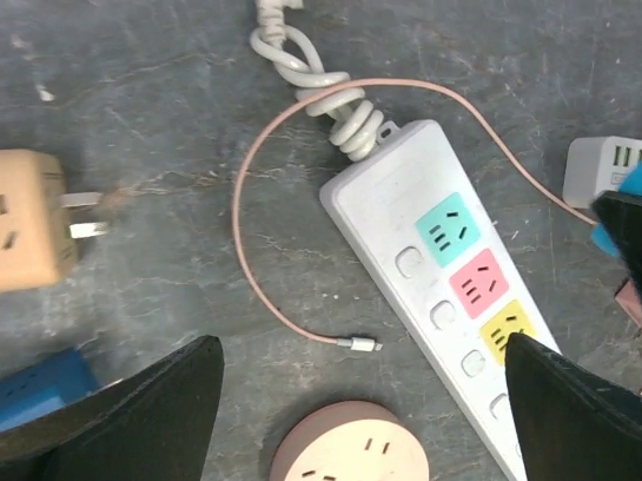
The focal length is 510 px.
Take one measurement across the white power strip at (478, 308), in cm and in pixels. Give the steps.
Real size ≈ 7.8 cm
Edge pixels: (421, 347), (521, 280)
Size in the image = √((521 - 421)² + (347 - 280)²) = 120 px
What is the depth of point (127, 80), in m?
0.26
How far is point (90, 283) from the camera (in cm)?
26.7
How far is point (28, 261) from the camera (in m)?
0.21
